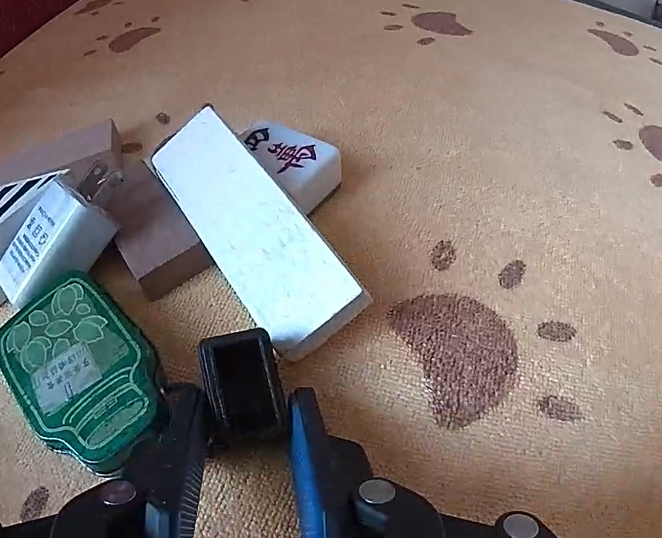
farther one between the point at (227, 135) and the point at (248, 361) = the point at (227, 135)
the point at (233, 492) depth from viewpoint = 4.4 inches
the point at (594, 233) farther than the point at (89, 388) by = 2.2 inches
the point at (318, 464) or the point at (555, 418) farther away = the point at (555, 418)
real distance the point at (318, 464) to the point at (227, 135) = 4.2 inches
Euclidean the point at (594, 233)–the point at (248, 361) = 5.5 inches
